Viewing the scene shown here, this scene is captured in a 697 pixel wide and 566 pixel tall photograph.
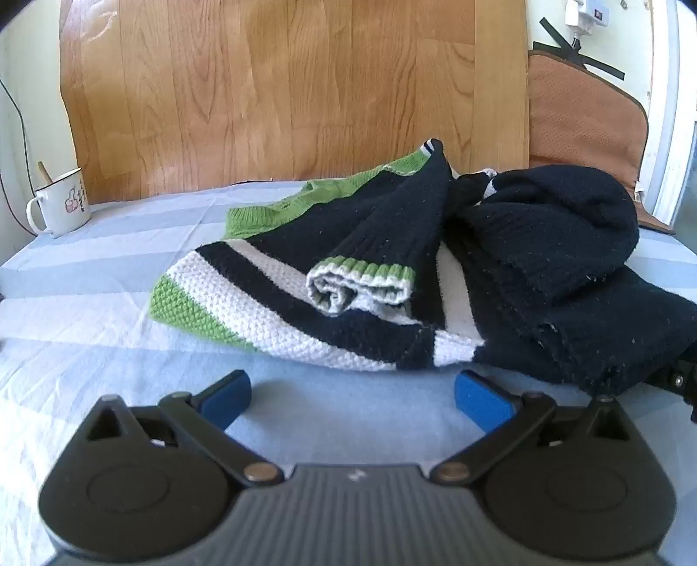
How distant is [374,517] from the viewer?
46 millimetres

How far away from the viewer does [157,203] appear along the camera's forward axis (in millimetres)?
383

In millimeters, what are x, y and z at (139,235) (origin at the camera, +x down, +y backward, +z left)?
(-69, -300, 242)

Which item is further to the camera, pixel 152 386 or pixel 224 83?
pixel 224 83

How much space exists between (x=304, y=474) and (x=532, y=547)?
0.148 feet

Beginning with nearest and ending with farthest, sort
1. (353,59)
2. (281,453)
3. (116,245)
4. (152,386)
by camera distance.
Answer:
(281,453)
(152,386)
(116,245)
(353,59)

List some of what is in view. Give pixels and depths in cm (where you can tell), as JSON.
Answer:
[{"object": "mug", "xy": [61, 205]}, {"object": "blue-striped bench", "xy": [109, 279], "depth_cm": 23.3}, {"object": "rumpled knit sweater", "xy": [392, 279]}]

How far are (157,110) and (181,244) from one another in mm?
281

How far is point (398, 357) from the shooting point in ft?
0.500

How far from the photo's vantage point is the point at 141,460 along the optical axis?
0.174 feet

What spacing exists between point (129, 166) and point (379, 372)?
1.694 feet

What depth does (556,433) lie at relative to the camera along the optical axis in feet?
0.257

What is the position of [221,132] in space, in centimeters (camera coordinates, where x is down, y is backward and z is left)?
(-24.1, -40.2, 19.5)

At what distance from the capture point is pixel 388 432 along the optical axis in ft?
0.444

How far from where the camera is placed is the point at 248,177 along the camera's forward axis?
44.3 centimetres

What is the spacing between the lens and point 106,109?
33.5cm

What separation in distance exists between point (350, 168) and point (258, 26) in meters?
0.260
